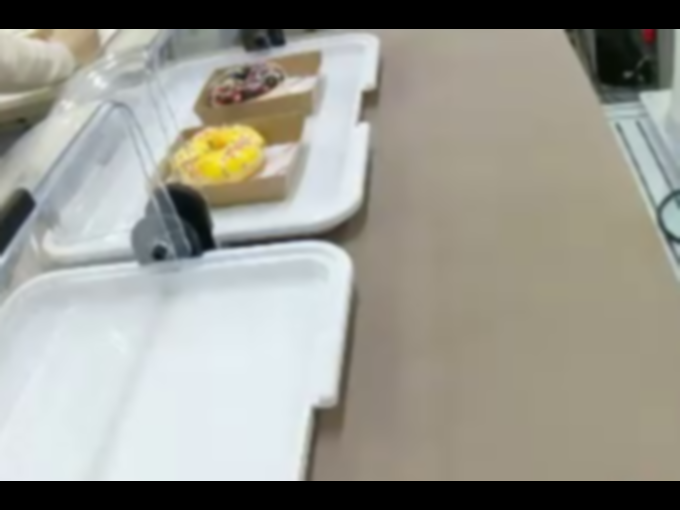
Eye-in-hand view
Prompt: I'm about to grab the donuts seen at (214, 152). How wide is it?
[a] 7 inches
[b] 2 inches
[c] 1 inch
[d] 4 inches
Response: d

